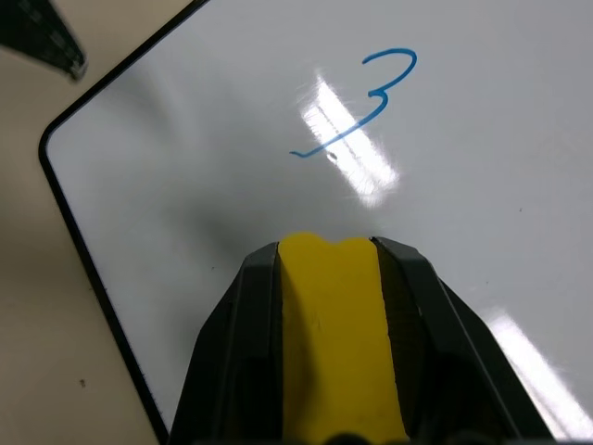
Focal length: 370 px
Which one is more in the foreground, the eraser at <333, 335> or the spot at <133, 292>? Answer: eraser at <333, 335>
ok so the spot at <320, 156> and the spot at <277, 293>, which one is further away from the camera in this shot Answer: spot at <320, 156>
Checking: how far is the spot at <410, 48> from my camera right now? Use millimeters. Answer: 148
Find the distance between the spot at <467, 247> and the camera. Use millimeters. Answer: 129
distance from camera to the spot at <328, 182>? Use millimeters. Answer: 147
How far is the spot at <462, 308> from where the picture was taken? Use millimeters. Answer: 73
